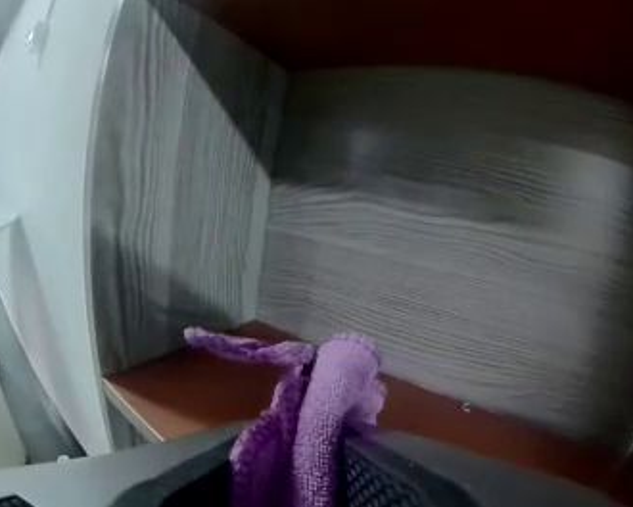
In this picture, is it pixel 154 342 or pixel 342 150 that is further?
pixel 342 150

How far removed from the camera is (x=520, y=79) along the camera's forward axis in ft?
0.454

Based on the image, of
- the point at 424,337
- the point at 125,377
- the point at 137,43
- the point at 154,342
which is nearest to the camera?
the point at 137,43

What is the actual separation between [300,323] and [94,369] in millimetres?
142

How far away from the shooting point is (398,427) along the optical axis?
138mm

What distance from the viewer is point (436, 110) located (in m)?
0.164

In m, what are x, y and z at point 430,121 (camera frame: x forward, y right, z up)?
(0.166, 0.070, 0.081)

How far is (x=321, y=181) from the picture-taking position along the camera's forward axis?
0.663 feet

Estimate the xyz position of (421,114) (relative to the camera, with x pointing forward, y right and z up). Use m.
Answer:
(0.168, 0.065, 0.087)

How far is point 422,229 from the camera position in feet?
0.571

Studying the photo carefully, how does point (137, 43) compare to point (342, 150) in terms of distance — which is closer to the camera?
point (137, 43)

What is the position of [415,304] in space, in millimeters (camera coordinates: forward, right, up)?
(179, 63, -32)

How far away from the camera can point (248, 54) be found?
167 mm

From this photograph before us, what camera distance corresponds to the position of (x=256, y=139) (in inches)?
7.64

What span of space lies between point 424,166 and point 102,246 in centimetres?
18.2

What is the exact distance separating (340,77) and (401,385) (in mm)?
214

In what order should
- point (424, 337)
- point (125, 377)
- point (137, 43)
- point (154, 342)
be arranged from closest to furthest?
point (137, 43) < point (125, 377) < point (154, 342) < point (424, 337)

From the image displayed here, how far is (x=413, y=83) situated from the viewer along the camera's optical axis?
168 mm

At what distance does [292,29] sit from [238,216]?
12.1 centimetres

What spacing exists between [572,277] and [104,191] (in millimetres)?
246

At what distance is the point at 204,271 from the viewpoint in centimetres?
17.8

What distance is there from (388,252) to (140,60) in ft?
0.570

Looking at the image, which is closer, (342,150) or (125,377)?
(125,377)
